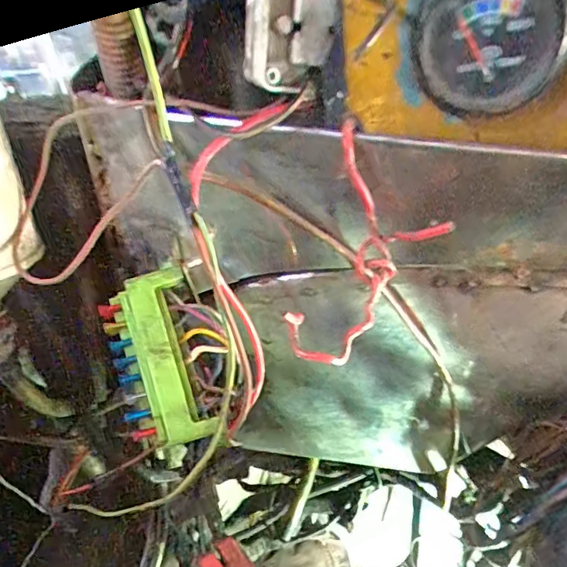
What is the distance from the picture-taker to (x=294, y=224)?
0.864ft

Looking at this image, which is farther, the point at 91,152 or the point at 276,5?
the point at 91,152

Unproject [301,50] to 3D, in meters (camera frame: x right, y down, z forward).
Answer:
(0.008, -0.095, 0.212)

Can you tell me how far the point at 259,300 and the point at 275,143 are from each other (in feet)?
0.370

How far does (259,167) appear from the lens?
0.774 ft

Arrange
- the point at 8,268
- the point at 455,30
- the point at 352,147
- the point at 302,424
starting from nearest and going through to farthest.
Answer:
the point at 455,30 < the point at 352,147 < the point at 8,268 < the point at 302,424

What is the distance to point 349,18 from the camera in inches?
8.07

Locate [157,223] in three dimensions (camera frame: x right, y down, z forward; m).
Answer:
(-0.072, -0.034, 0.293)

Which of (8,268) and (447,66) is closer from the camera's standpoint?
(447,66)

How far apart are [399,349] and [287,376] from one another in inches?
3.16

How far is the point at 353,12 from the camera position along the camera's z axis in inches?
8.00

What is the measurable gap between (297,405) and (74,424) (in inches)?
7.09

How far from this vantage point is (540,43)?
0.185 metres

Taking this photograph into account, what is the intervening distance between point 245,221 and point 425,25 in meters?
0.121

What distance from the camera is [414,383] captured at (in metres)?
0.364

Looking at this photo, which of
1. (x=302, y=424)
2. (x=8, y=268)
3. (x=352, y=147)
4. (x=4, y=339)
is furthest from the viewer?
(x=302, y=424)

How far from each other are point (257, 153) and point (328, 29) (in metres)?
0.058

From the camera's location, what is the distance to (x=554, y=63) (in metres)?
0.185

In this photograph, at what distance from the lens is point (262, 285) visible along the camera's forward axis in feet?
1.007

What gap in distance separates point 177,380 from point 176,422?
0.021 meters

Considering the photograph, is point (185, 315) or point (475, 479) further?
point (475, 479)

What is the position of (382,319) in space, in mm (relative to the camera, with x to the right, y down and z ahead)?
(63, 23, 316)

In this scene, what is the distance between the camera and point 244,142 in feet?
0.741
